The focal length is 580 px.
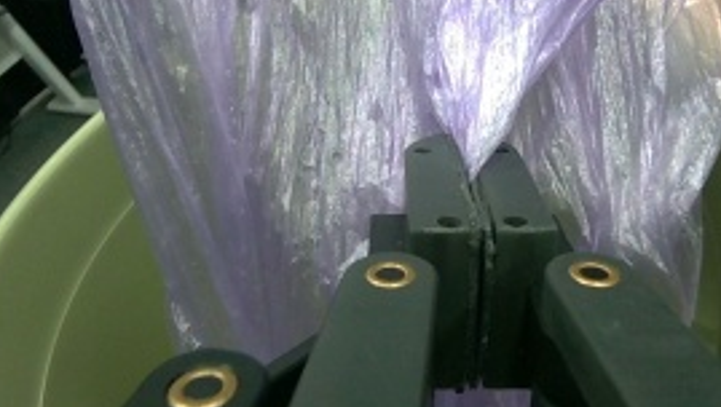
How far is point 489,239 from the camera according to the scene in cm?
8.4

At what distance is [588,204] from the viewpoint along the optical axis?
11.1cm

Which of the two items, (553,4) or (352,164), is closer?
(553,4)

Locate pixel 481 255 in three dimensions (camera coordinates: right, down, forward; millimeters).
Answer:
(18, 8, 84)

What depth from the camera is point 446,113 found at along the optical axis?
12.1 cm

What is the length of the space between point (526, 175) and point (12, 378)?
0.513ft

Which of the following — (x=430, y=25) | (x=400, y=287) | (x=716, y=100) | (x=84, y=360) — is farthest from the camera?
(x=84, y=360)

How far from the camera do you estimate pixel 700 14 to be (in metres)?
0.109

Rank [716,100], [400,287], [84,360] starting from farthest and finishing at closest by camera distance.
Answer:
[84,360] → [716,100] → [400,287]

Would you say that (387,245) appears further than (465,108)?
No

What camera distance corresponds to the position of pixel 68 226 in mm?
204

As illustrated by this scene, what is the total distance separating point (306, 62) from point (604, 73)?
0.071 m

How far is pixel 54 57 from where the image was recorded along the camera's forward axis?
2.067 metres

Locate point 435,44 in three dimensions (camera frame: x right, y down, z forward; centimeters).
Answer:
(1.7, -3.6, 12.8)

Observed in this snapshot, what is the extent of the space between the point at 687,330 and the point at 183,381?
5.5cm

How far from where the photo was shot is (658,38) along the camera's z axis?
110 millimetres

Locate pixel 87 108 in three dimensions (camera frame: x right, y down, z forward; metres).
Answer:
(-0.897, -0.317, 1.985)

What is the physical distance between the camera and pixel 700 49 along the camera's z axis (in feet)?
0.352

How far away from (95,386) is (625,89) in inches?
7.20

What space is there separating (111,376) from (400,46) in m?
0.151

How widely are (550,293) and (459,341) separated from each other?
1.9cm

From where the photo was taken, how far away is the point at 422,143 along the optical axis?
115mm

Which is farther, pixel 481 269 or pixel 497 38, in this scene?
pixel 497 38
